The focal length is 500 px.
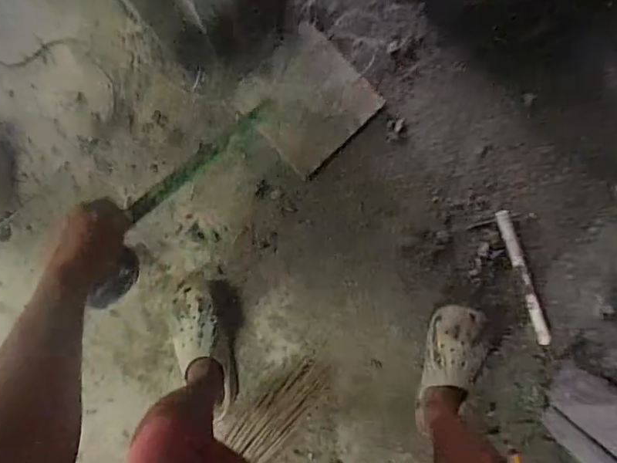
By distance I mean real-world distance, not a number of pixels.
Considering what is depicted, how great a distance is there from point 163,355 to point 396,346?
0.498 meters

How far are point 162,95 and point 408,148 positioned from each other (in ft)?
1.662

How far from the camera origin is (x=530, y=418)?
1064 mm

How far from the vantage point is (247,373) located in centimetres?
103.5

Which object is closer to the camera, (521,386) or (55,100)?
(55,100)

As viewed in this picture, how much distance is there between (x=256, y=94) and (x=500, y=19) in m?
0.493

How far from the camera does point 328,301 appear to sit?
1.039 metres

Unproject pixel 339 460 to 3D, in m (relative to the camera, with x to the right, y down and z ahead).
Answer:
(0.066, 0.494, 1.075)

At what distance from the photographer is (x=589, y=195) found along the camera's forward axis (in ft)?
3.452

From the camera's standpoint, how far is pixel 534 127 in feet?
3.395

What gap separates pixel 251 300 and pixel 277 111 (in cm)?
38.8

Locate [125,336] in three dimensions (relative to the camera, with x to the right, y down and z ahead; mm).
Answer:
(-384, 219, 1014)

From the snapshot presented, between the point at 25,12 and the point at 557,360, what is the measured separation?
1.297 metres

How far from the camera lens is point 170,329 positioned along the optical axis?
3.258 feet

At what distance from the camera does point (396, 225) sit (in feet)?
3.426

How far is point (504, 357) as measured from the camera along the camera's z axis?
108.0 centimetres

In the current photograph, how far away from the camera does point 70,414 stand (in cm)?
35.0

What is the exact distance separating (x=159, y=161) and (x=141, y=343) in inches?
15.01

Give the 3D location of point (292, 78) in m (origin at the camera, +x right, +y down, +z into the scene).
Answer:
(-0.032, -0.306, 0.988)
